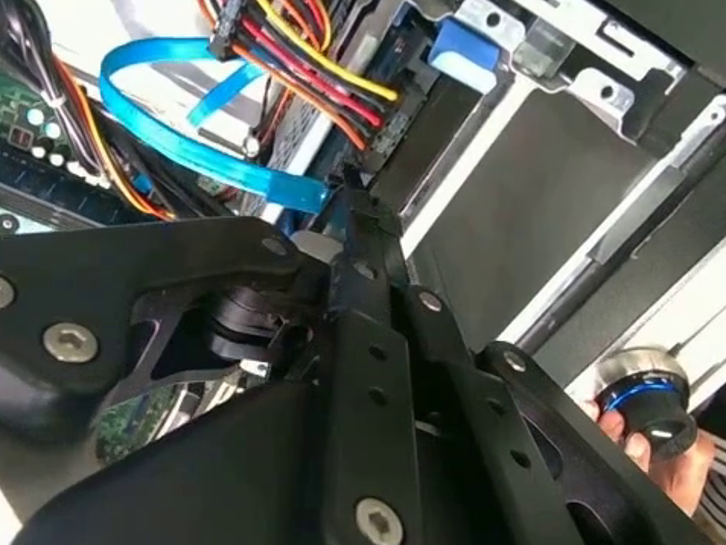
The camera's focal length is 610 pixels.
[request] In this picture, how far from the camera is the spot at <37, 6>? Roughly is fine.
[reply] roughly 21 centimetres
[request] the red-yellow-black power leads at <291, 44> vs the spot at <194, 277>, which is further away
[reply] the red-yellow-black power leads at <291, 44>
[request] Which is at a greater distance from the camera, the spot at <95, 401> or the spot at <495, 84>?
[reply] the spot at <495, 84>
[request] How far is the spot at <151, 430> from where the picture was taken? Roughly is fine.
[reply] roughly 32 centimetres
